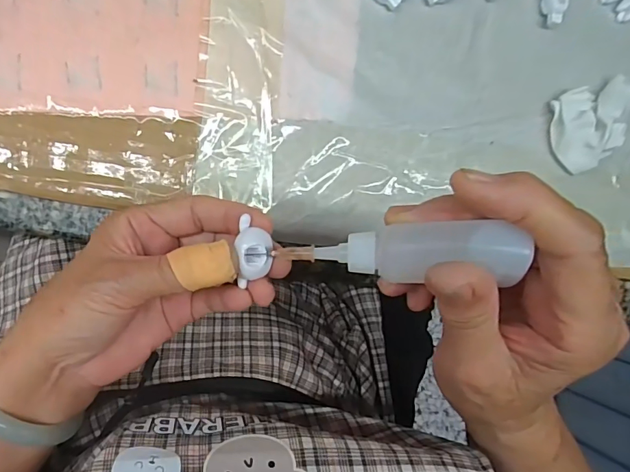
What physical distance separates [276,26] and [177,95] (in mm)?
69

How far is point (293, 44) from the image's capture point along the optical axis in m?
0.269

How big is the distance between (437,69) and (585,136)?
101 mm

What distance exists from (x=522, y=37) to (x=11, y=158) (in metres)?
0.320

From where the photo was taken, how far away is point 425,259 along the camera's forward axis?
172 millimetres

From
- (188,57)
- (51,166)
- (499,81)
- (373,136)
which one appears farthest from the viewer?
(499,81)

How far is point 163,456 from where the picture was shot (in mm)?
190

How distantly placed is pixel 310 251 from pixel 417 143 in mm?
141

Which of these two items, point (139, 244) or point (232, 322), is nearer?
point (139, 244)

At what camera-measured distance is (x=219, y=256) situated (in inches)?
7.46

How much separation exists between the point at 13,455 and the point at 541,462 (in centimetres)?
27.7

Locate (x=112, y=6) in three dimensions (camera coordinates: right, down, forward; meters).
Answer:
(-0.113, -0.126, 0.241)

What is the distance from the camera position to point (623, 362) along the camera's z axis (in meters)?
1.094

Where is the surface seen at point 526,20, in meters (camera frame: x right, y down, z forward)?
(0.127, -0.132, 0.321)

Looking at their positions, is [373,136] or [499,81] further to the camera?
[499,81]

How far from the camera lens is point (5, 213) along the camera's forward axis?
22.8 cm

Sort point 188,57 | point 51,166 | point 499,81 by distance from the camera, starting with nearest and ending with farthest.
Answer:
point 51,166 < point 188,57 < point 499,81

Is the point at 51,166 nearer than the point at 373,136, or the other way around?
the point at 51,166

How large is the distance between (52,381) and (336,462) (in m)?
0.146

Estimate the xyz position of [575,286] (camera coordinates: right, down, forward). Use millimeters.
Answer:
(84, 18, 161)

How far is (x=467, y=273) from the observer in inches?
6.26

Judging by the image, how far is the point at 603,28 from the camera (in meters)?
0.337

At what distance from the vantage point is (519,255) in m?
0.164
